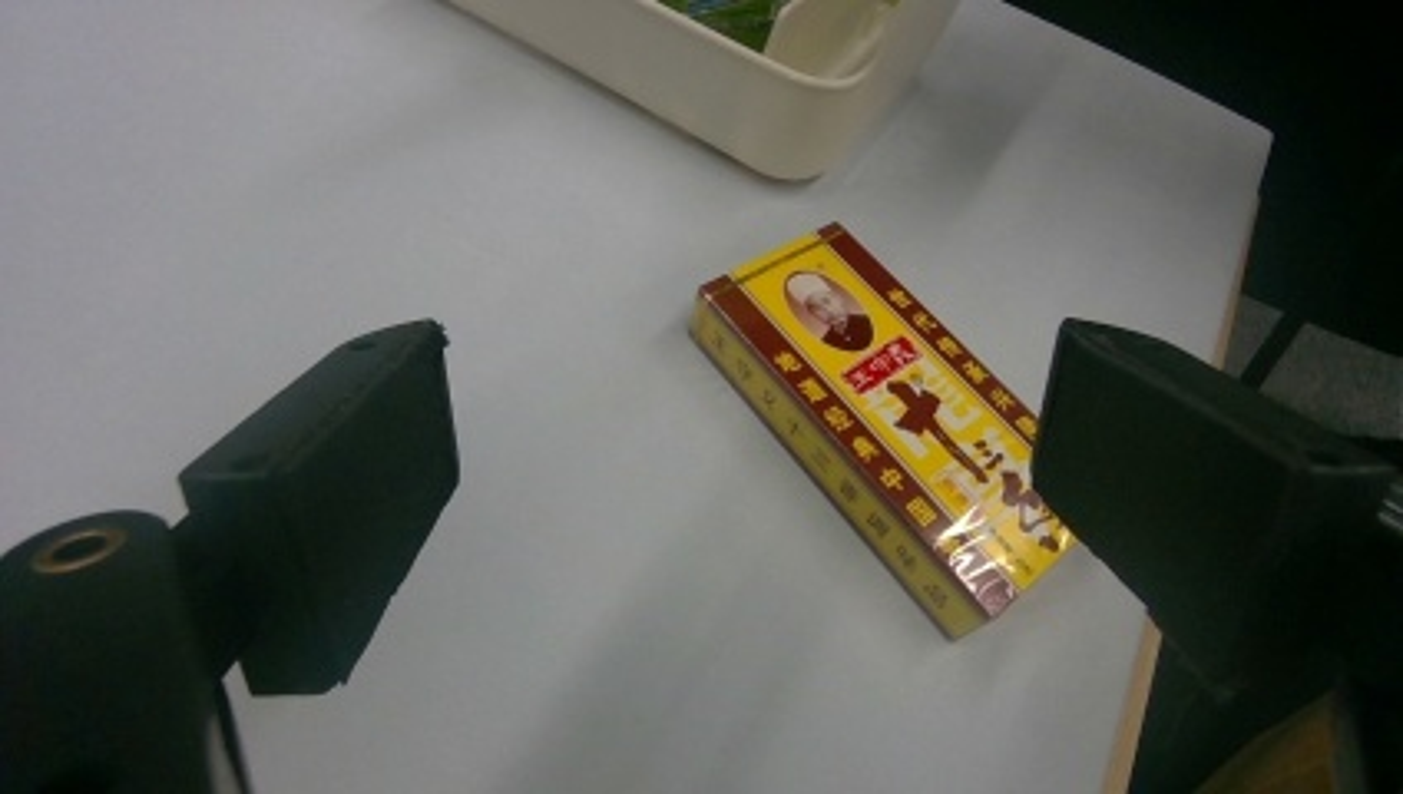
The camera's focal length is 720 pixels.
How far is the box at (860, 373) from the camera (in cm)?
20.2
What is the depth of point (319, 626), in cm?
6.8
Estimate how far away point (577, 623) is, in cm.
17.8
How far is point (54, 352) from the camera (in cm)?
19.3
